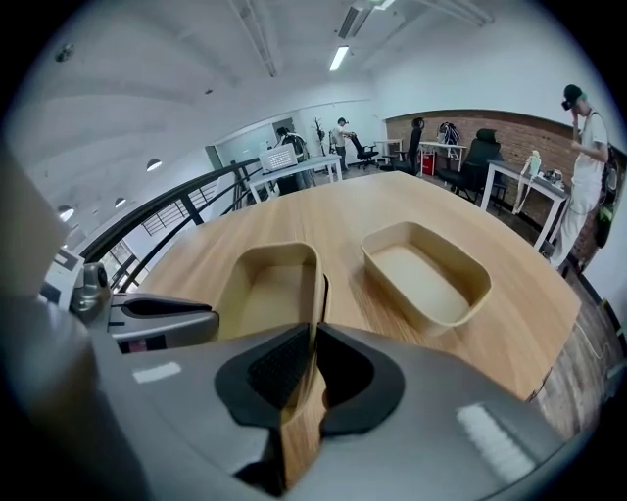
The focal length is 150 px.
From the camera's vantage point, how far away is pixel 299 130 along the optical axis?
3.727 m

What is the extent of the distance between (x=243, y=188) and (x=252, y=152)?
168.3cm

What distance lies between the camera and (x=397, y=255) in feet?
0.709

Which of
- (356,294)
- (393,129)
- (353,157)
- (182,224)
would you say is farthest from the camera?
(353,157)

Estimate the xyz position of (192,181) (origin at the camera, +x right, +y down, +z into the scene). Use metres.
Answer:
(-0.908, -0.529, 0.867)

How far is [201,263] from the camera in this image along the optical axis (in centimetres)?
35.7

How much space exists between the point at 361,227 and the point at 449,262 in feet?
0.587

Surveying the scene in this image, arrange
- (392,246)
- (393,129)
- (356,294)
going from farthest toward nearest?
1. (393,129)
2. (392,246)
3. (356,294)

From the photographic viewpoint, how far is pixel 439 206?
298 mm

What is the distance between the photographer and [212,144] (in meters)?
4.134

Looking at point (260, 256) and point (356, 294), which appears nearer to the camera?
point (260, 256)

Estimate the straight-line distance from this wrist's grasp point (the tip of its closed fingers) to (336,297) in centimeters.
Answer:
9.5

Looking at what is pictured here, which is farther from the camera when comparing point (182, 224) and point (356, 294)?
point (182, 224)

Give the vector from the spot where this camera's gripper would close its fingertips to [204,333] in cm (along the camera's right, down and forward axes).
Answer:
(-8.6, 1.7, -0.7)

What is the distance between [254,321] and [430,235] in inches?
10.27

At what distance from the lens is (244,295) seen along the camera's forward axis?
151 millimetres

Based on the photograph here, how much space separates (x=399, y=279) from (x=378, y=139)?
5.623 m

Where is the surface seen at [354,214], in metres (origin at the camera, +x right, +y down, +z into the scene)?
(0.104, -0.092, 0.355)

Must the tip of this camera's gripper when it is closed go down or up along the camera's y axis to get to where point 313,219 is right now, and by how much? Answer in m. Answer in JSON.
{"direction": "up", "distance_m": 0.137}

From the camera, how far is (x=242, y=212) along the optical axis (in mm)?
612

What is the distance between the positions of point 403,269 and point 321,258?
0.134 metres

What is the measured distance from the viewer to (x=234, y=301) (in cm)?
14.4

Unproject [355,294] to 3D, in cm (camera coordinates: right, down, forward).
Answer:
(5.7, 5.8, 18.9)

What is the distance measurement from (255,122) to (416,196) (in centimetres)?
536.3

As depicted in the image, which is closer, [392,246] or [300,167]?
[392,246]

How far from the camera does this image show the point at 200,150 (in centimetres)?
364.9

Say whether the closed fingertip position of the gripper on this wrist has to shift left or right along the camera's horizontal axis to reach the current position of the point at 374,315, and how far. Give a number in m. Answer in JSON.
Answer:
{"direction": "right", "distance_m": 0.081}
